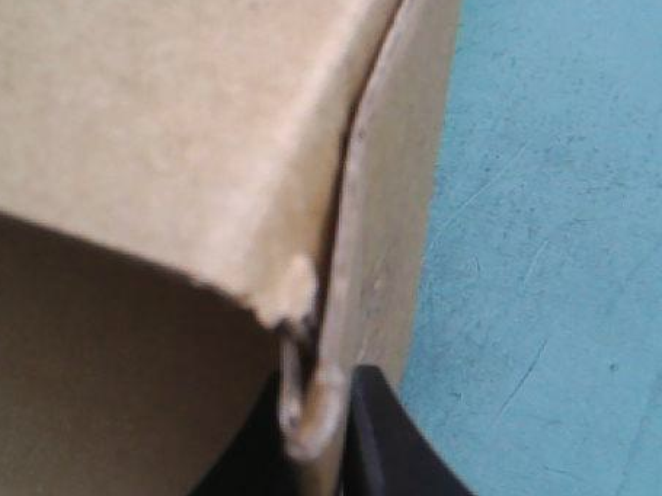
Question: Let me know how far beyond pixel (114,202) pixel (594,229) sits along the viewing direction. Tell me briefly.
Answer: Roughly 29.0 centimeters farther from the camera.

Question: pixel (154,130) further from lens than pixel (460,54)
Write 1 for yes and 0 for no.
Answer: 0

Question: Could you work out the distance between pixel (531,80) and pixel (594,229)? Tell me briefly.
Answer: Just about 9.2 centimeters.

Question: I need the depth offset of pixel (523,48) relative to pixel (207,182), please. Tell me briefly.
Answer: Roughly 33.1 centimeters farther from the camera.

